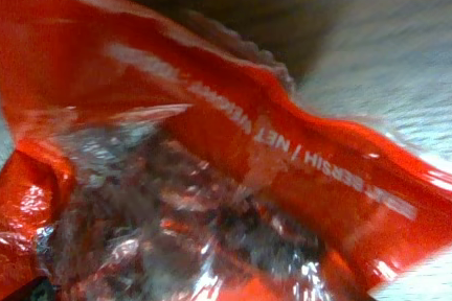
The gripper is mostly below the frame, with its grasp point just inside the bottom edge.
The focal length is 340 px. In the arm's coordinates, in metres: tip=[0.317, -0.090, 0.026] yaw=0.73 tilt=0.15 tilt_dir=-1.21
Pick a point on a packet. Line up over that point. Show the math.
Packet: pixel (213, 212)
Where the gripper would land: (185, 293)
Error right in the picture ~ 0.007 m
Error up in the picture ~ 0.027 m
Picture right, in the arm's axes = (cos(yaw), sin(yaw)) = (cos(0.73), sin(0.73)) = (0.745, 0.667)
Picture up, in the arm's axes = (-sin(yaw), cos(yaw)) = (-0.667, 0.745)
Move = error right * picture right + error up * picture up = 0.007 * (0.745, 0.667) + 0.027 * (-0.667, 0.745) = (-0.013, 0.025) m
Target = tip + move = (0.317, -0.090) + (-0.013, 0.025) = (0.304, -0.065) m
Length of the move = sqrt((-0.013)**2 + 0.025**2) = 0.028 m
Lined up already (within 0.02 m)? 0.028 >= 0.02, so no
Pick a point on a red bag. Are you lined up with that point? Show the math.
Red bag: pixel (95, 61)
Where the gripper would land: (185, 293)
Error right in the picture ~ -0.023 m
Error up in the picture ~ 0.058 m
Picture right, in the arm's axes = (cos(yaw), sin(yaw)) = (cos(0.73), sin(0.73)) = (0.745, 0.667)
Picture up, in the arm's axes = (-sin(yaw), cos(yaw)) = (-0.667, 0.745)
Move = error right * picture right + error up * picture up = -0.023 * (0.745, 0.667) + 0.058 * (-0.667, 0.745) = (-0.056, 0.028) m
Target = tip + move = (0.317, -0.090) + (-0.056, 0.028) = (0.261, -0.062) m
Length of the move = sqrt((-0.056)**2 + 0.028**2) = 0.063 m
Lined up (within 0.02 m)? 0.063 >= 0.02, so no
